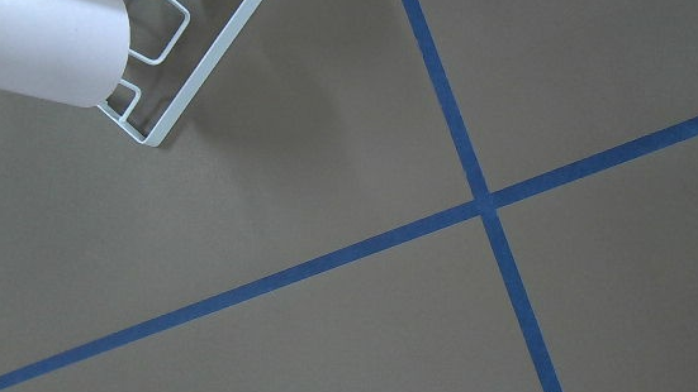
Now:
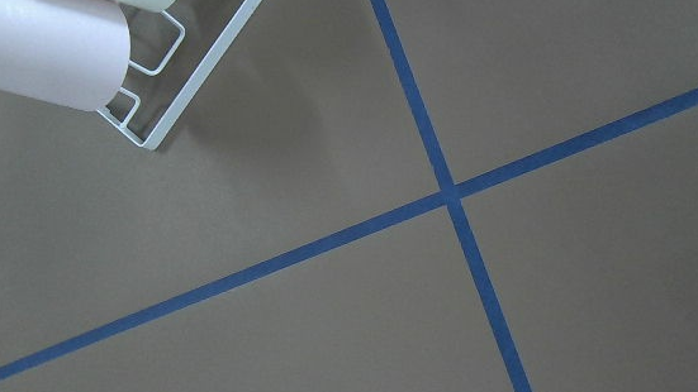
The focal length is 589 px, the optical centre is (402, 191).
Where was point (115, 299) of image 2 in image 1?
[117, 307]
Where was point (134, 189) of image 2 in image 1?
[136, 188]
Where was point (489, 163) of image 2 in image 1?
[529, 170]
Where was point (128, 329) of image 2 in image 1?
[131, 341]
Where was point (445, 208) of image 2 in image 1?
[479, 218]
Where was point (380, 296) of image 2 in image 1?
[406, 313]
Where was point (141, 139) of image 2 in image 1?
[142, 135]
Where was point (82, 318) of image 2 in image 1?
[81, 327]
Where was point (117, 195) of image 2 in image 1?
[117, 195]
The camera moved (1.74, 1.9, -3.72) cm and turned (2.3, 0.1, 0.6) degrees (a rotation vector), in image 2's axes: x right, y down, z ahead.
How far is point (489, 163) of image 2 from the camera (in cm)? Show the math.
Match in image 1: (529, 170)
Lens distortion: small
With the camera's turn undone = (529, 170) rotated by (-2.3, -0.1, -0.6) degrees = (528, 192)
Parallax in x = 528 - 489 = 39 px
Pixels from centre = 528 - 402 = 126 px
Depth = (focal length · move right - pixels from centre · move ahead) / parallax = (589 · 1.74 - 126 · (-3.72)) / 39 = (1024.86 - (-468.72)) / 39 = 1493.58 / 39 = 38.3 cm
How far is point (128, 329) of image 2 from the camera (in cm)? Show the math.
Match in image 1: (131, 341)
Lens distortion: small
With the camera's turn undone = (131, 341) rotated by (-2.3, -0.1, -0.6) degrees = (128, 369)
Parallax in y = 369 - 329 = 40 px
Pixels from centre = 369 - 191 = 178 px
Depth = (focal length · move down - pixels from centre · move ahead) / parallax = (589 · 1.9 - 178 · (-3.72)) / 40 = (1119.1 - (-662.16)) / 40 = 1781.26 / 40 = 44.5 cm
